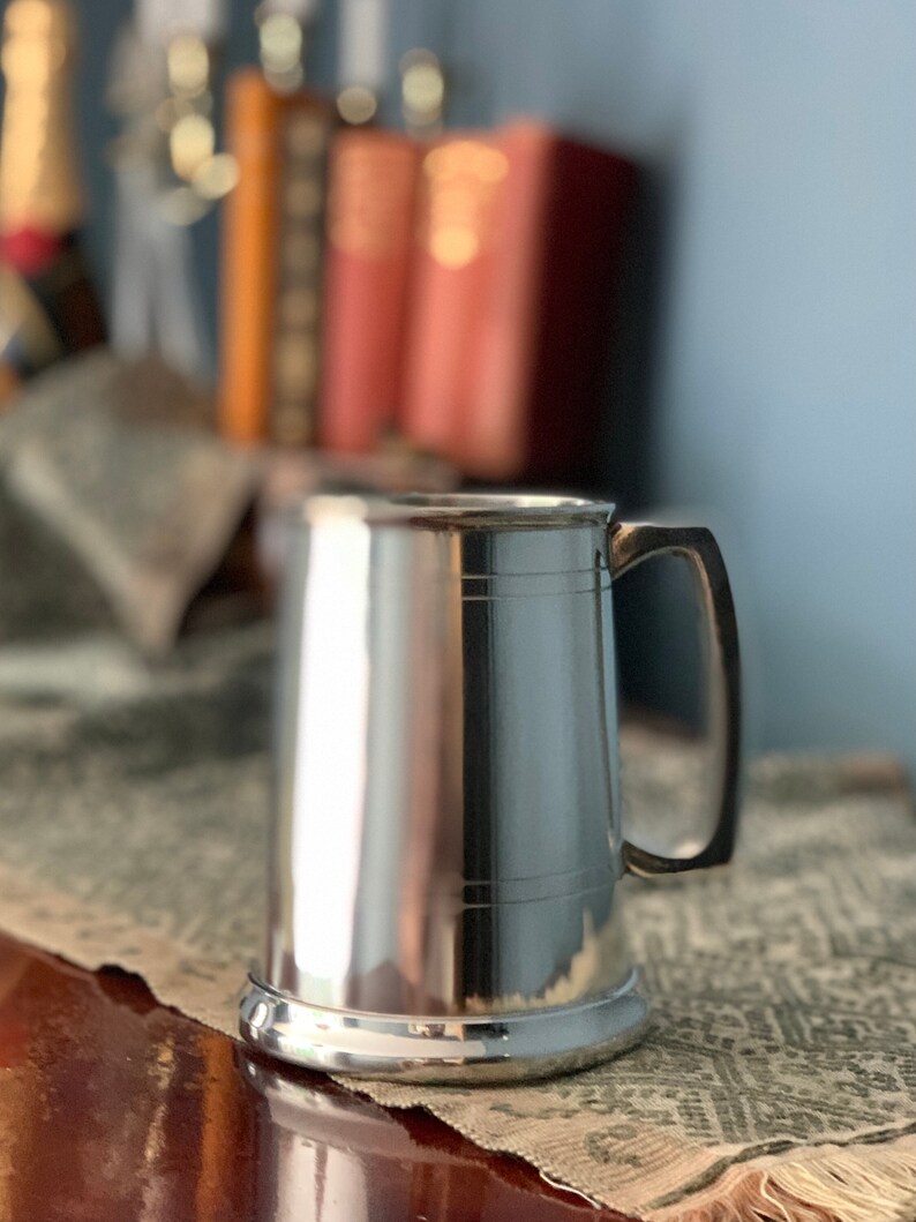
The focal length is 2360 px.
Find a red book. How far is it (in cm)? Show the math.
Location: (512, 301)
Edges: (495, 479), (532, 122)
Apparent size = √((532 - 495)² + (479 - 122)²) = 359 px
True size ≈ 15.2 cm
Depth = focal length · true size / apparent size = 2360 · 15.2 / 359 = 99.9 cm
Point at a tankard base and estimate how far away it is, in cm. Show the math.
Location: (444, 1039)
Edges: (243, 1035), (643, 1032)
Apparent size = √((643 - 243)² + (1035 - 1032)²) = 400 px
True size ≈ 9.5 cm
Depth = focal length · true size / apparent size = 2360 · 9.5 / 400 = 56.0 cm
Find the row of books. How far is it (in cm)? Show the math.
Location: (418, 286)
Edges: (224, 227), (605, 340)
Apparent size = √((605 - 224)² + (340 - 227)²) = 397 px
True size ≈ 17.8 cm
Depth = focal length · true size / apparent size = 2360 · 17.8 / 397 = 105.8 cm
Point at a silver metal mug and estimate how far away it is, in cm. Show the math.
Location: (460, 788)
Edges: (427, 1077), (495, 495)
Apparent size = √((495 - 427)² + (1077 - 495)²) = 586 px
True size ≈ 14.1 cm
Depth = focal length · true size / apparent size = 2360 · 14.1 / 586 = 56.8 cm
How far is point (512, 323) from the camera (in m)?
0.98
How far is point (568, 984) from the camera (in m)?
0.57
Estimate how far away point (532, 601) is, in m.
0.57
